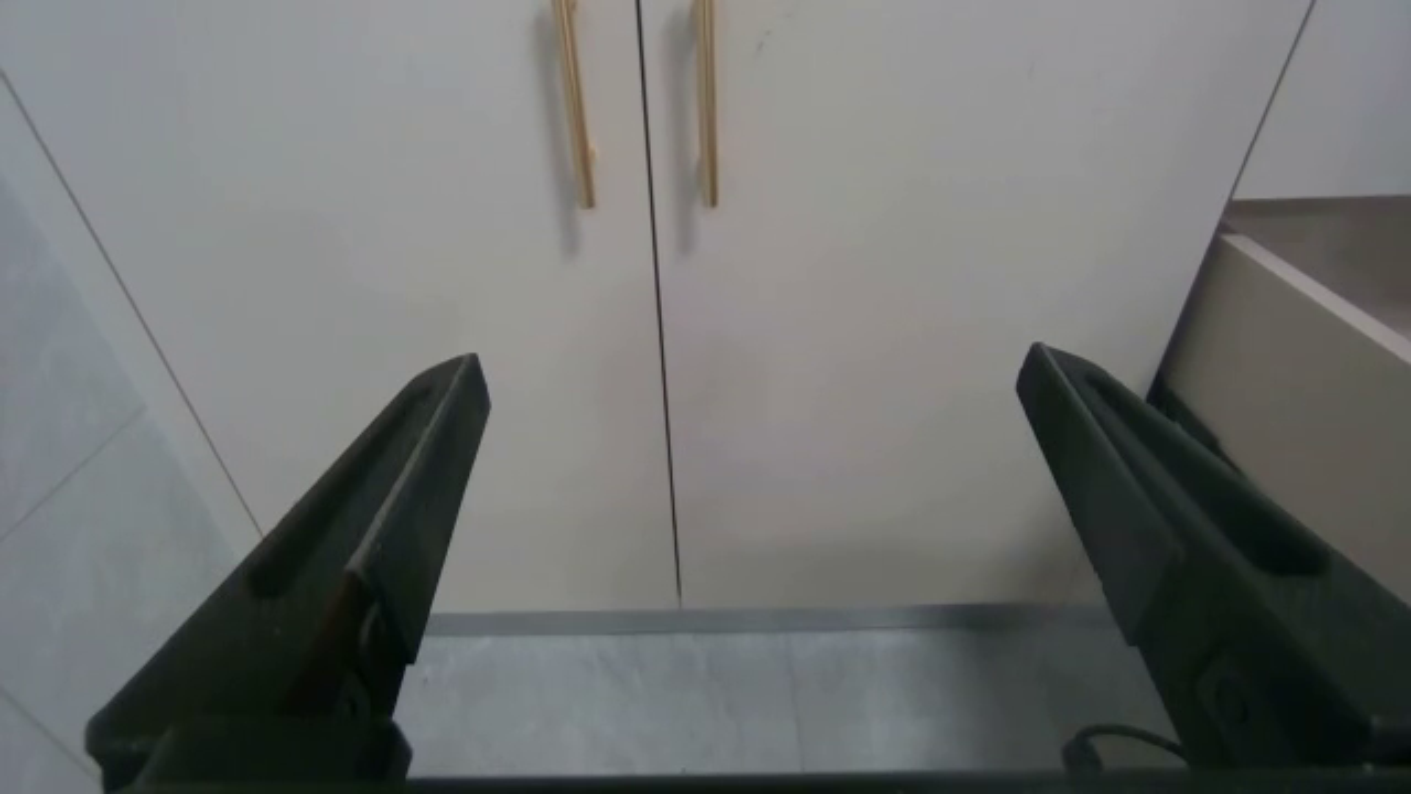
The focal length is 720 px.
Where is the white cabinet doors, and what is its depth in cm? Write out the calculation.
Position in the image: (885, 287)
Edge pixels: (662, 303), (1182, 303)
Size in the image = 1182 − 662 = 520 px
Actual size ≈ 40.5 cm
Distance from the camera = focal length × actual size / size in the image = 720 × 40.5 / 520 = 56.1 cm
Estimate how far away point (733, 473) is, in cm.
66.0
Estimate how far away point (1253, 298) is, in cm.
51.1
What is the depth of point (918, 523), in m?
0.70
